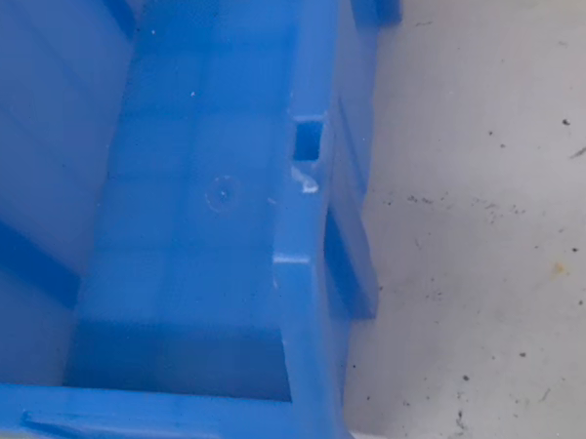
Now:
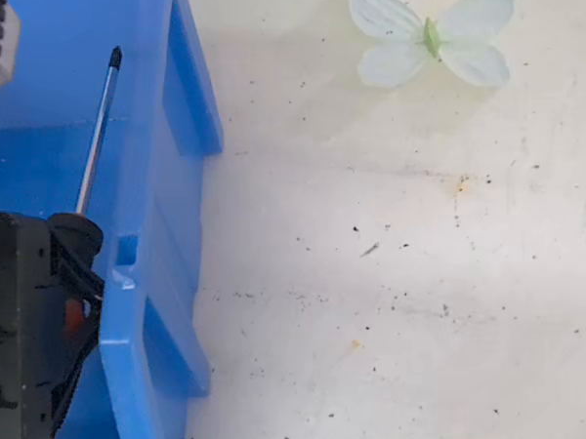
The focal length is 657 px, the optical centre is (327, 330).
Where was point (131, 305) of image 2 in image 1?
[312, 213]
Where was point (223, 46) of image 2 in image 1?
out of view
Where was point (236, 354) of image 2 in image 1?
[409, 271]
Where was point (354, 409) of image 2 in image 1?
[551, 349]
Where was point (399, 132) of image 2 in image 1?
out of view
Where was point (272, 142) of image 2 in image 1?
[461, 11]
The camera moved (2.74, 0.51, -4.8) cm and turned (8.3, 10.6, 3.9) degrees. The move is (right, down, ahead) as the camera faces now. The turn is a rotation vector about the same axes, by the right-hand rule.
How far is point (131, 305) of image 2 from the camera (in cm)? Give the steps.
Match in image 1: (312, 213)
Lens distortion: small, but non-square pixels can throw off triangulation
Depth ~ 20.7 cm
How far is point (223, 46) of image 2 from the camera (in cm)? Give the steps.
Match in image 1: out of view, so can't triangulate
Depth ~ 40.8 cm
